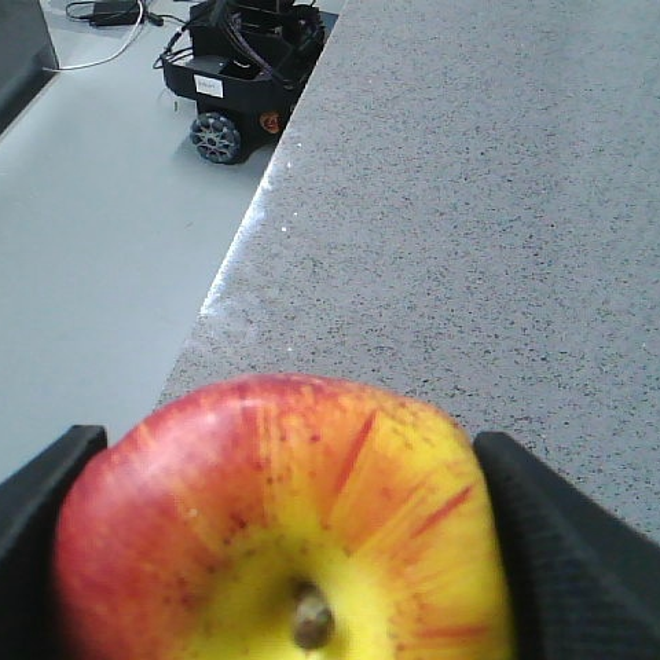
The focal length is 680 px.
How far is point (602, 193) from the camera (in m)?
0.609
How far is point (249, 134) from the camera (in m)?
1.983
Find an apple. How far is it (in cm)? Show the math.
Position in the image: (283, 516)
Edge pixels: (59, 517), (491, 517)
Size in pixels = 491 - 59 = 432 px
Actual size ≈ 5.9 cm
Depth = focal length × actual size / size in pixels = 680 × 5.9 / 432 = 9.3 cm
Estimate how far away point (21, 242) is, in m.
1.803
